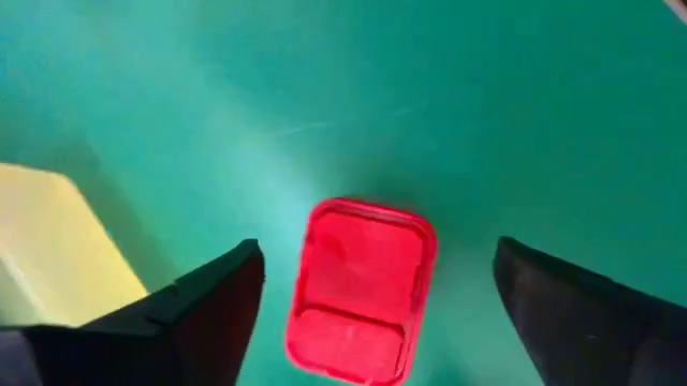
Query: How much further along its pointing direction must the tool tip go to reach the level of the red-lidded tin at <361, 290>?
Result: The red-lidded tin at <361, 290>: 0.9 centimetres.
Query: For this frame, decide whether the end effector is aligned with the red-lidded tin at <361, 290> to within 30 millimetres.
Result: Yes.
